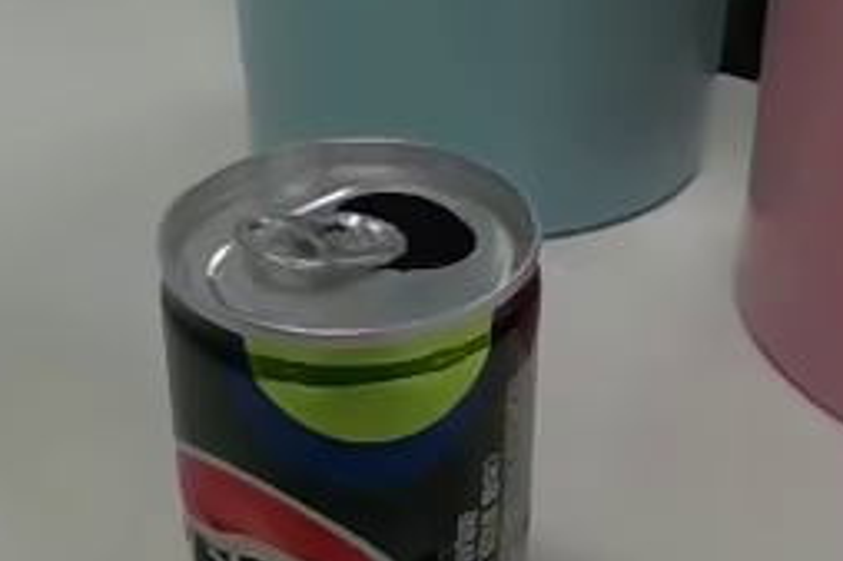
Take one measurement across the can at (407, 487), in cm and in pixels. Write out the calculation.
Actual span: about 5.0 cm
Endpoints: (182, 501), (530, 480)
Apparent span = sqrt((530 - 182)^2 + (501 - 480)^2) = 349 px
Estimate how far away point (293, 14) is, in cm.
35.7
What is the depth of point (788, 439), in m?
0.298
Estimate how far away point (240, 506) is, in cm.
17.9
